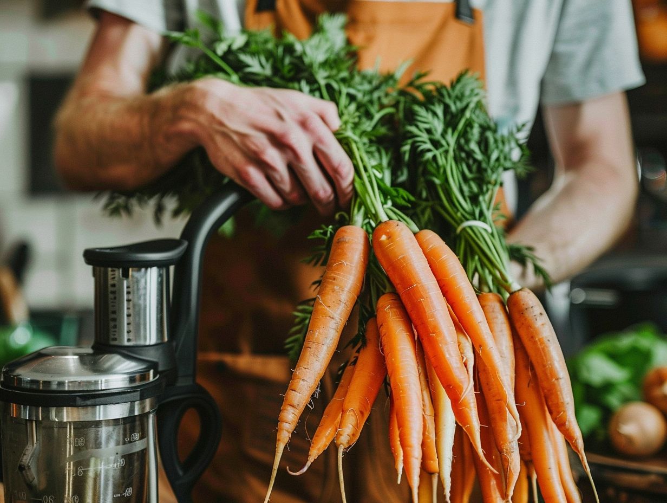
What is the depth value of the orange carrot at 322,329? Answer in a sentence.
Seen from the camera, the orange carrot at 322,329 lies at a depth of 0.641 m.
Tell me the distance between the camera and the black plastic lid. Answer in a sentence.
The estimated depth of the black plastic lid from the camera is 0.603 m.
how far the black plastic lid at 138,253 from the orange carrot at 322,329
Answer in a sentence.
As the crow flies, the black plastic lid at 138,253 to the orange carrot at 322,329 is 0.142 m.
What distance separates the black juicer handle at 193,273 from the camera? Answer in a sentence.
The camera is separated from the black juicer handle at 193,273 by 0.634 m.
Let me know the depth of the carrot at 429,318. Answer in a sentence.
The carrot at 429,318 has a depth from the camera of 0.632 m.
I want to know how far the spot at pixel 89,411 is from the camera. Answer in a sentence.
The photo places the spot at pixel 89,411 at a depth of 0.573 m.
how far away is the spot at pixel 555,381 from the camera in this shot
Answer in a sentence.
In this image, the depth of the spot at pixel 555,381 is roughly 0.643 m.
